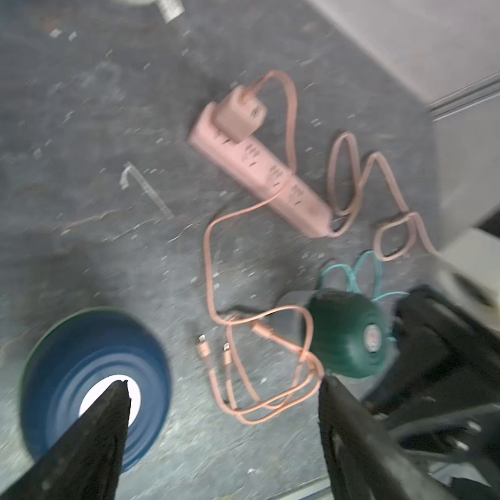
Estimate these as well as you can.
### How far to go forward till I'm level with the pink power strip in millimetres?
281

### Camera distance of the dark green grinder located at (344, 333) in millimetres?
281

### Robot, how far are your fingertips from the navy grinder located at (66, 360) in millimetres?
97

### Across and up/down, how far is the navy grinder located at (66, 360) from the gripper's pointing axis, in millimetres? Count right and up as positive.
[-82, -31]

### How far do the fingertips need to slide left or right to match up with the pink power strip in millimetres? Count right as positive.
48

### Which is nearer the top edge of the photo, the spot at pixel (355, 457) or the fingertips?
the fingertips

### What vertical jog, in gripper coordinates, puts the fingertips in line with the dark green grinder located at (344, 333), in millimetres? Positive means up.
-118

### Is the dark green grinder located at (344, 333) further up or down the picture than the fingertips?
up

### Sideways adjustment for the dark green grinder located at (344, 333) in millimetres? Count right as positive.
122

